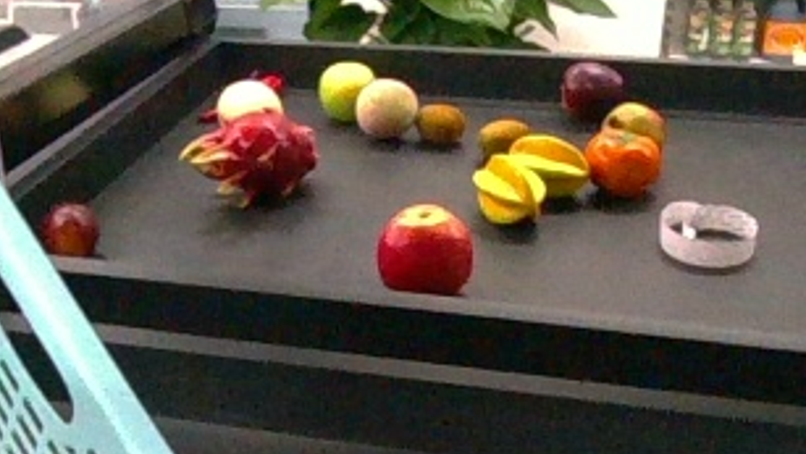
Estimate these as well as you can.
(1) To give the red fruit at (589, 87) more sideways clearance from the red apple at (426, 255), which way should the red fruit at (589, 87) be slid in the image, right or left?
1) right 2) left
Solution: 1) right
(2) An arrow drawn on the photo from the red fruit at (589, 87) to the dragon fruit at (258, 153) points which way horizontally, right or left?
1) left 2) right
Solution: 1) left
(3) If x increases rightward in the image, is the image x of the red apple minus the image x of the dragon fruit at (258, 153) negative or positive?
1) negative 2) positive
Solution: 2) positive
